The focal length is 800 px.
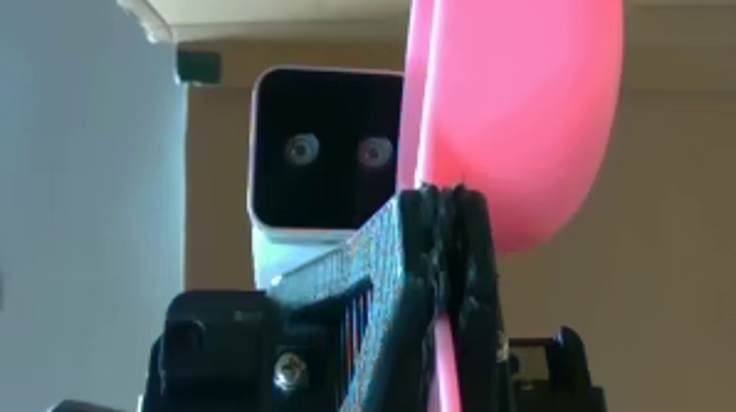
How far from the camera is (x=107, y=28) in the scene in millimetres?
2363

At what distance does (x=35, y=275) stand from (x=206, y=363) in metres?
2.340

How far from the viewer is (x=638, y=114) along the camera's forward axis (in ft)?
3.032

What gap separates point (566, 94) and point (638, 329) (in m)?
0.855

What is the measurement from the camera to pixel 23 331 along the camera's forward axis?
2.305 metres

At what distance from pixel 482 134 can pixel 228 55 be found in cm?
95.2

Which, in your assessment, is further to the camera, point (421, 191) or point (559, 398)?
point (559, 398)

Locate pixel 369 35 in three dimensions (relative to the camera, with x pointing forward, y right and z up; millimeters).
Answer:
(1020, 4, 218)

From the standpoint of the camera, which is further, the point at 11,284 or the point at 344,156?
the point at 11,284

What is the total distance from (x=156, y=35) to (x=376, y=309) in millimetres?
994

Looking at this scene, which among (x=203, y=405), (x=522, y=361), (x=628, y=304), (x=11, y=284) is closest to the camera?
(x=203, y=405)

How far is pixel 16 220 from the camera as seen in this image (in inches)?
92.27

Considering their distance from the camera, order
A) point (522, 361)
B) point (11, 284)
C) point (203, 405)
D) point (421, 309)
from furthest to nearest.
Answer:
point (11, 284)
point (522, 361)
point (203, 405)
point (421, 309)

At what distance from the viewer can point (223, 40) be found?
3.396 feet

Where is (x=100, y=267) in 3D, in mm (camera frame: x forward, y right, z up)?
(2309, -746, -171)

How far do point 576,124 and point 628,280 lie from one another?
846 mm

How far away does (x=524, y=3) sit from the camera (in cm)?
11.8

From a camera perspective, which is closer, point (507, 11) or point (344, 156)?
point (507, 11)

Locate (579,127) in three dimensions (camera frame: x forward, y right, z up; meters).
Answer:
(0.116, 0.031, 0.012)

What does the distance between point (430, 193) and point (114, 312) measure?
2321mm

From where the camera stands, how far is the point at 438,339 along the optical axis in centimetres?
9.9

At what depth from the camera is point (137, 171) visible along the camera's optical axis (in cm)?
232.5

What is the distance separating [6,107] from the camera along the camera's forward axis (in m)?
2.375
